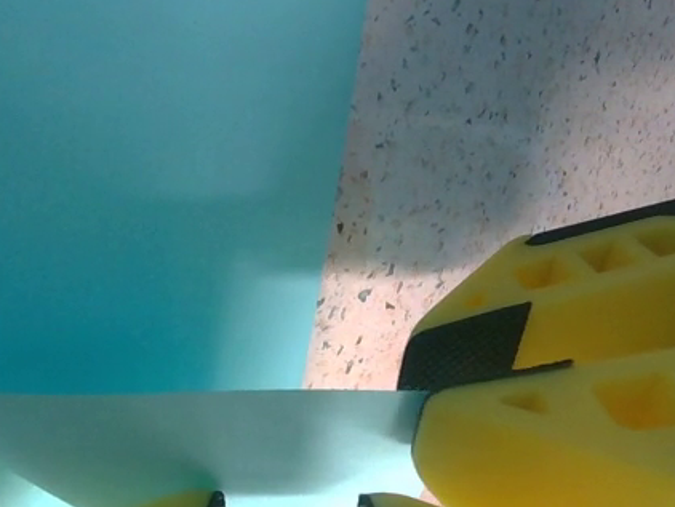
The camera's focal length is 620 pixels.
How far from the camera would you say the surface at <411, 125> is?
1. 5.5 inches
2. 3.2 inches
1
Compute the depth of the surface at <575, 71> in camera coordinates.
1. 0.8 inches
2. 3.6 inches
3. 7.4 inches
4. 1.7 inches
3
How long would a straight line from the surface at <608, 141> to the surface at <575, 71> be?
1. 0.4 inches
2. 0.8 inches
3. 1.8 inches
3
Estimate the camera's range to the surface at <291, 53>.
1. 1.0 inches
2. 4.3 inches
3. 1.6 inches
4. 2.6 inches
2
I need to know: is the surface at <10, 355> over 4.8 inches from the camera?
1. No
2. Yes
1
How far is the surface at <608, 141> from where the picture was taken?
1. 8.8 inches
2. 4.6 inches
1
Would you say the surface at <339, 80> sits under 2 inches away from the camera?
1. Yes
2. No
2
